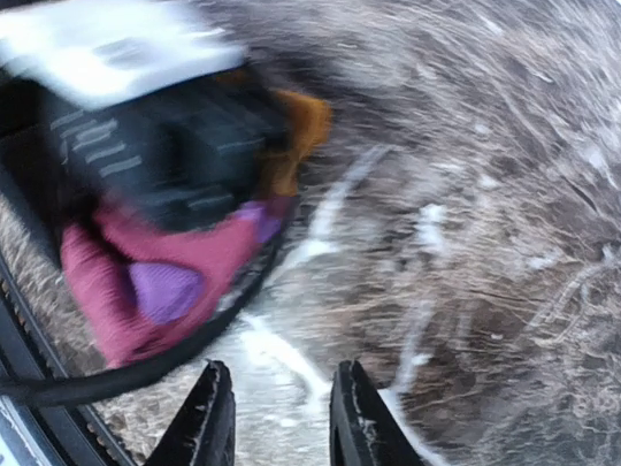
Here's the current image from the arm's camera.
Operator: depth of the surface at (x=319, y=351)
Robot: 14.5 cm.
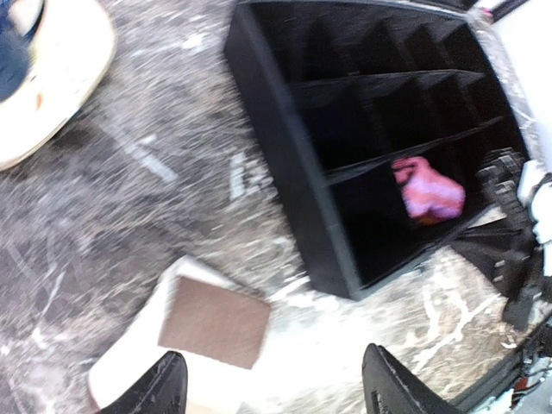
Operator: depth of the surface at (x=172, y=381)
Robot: 7.5 cm.
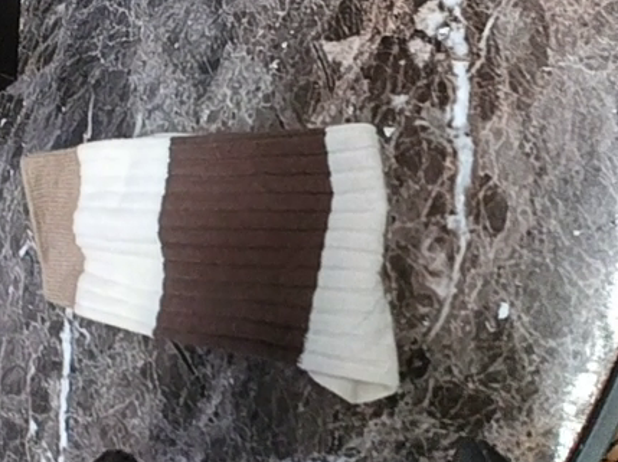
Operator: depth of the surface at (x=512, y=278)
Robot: 14.8 cm.
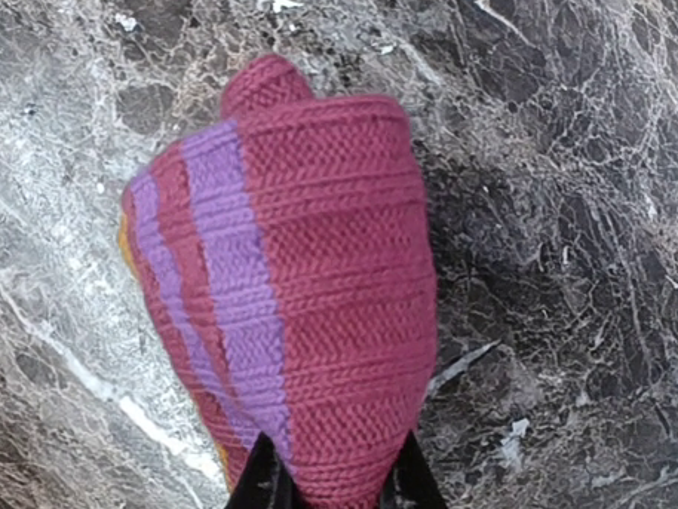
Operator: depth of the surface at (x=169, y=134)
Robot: 13.6 cm.
